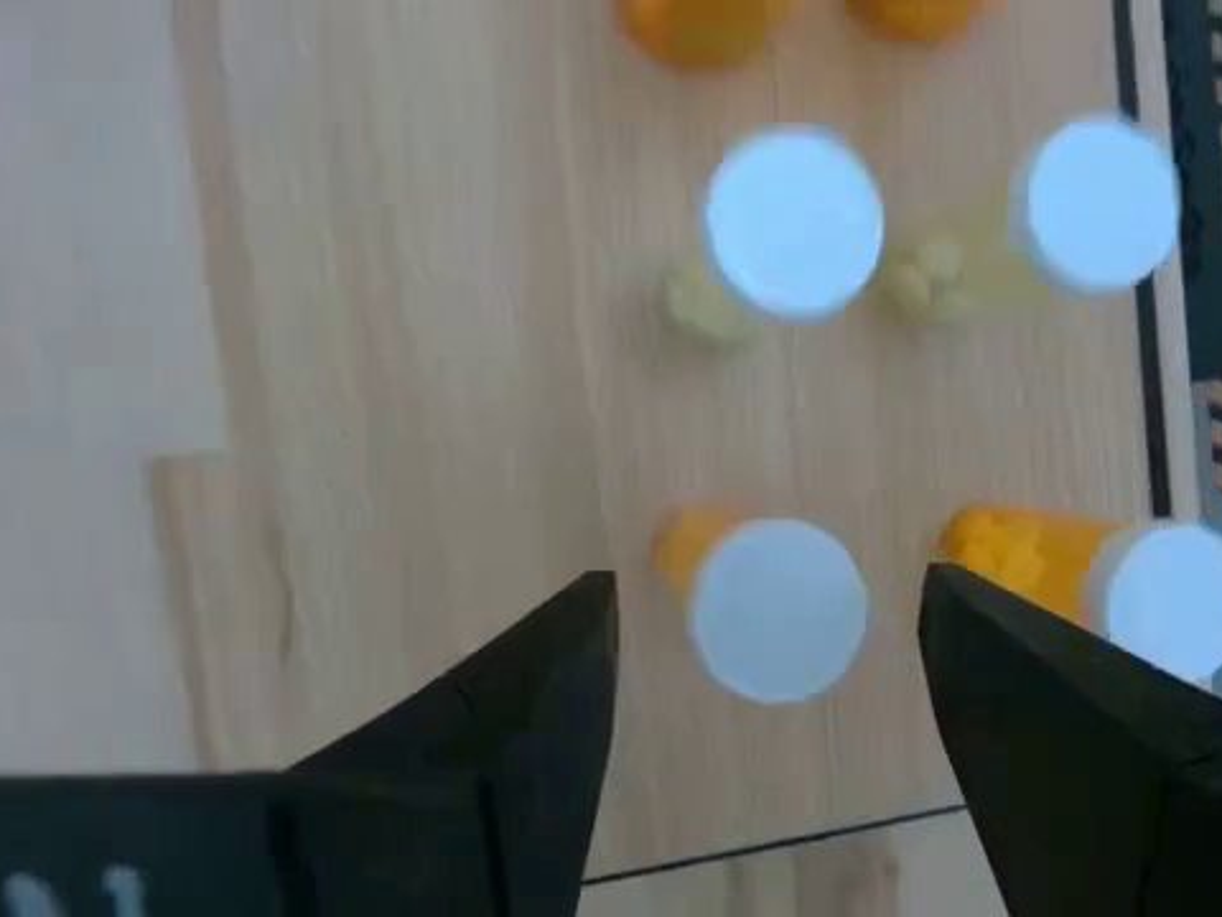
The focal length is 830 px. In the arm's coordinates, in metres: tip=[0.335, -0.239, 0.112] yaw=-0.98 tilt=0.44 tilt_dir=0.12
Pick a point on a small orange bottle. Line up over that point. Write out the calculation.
Small orange bottle: pixel (777, 607)
Where the gripper would land: (760, 598)
Gap right in the image ≈ 0.002 m
Gap up in the image ≈ -0.002 m
Image right, in the arm's axes = (cos(yaw), sin(yaw)) = (cos(-0.98), sin(-0.98)) = (0.557, -0.830)
Image up, in the arm's axes = (-sin(yaw), cos(yaw)) = (0.830, 0.557)
Move = gap right × image right + gap up × image up = 0.002 × (0.557, -0.830) + (-0.002) × (0.830, 0.557) = (-0.001, -0.003) m
Target = tip + move = (0.335, -0.239) + (-0.001, -0.003) = (0.334, -0.242) m
Length of the move = √((-0.001)² + (-0.003)²) = 0.003 m
Lined up before moving (within 0.02 m)? 0.003 < 0.02, so yes
